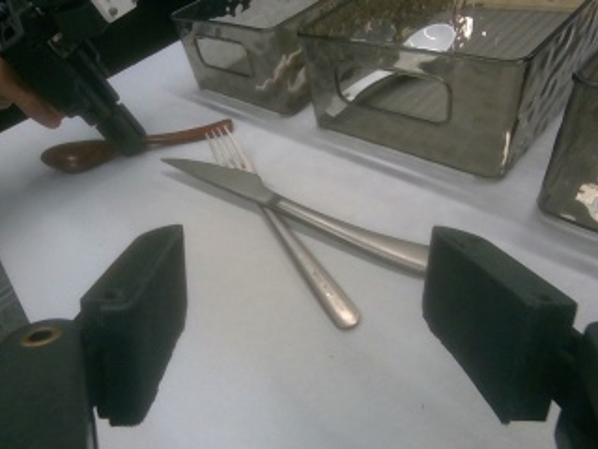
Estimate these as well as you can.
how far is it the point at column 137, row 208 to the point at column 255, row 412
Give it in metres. 0.190
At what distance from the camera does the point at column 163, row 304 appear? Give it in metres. 0.080
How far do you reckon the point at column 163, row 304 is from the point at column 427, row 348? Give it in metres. 0.144
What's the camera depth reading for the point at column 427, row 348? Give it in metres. 0.189
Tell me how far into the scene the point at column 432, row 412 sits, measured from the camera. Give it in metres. 0.170
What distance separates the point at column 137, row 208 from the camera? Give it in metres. 0.305
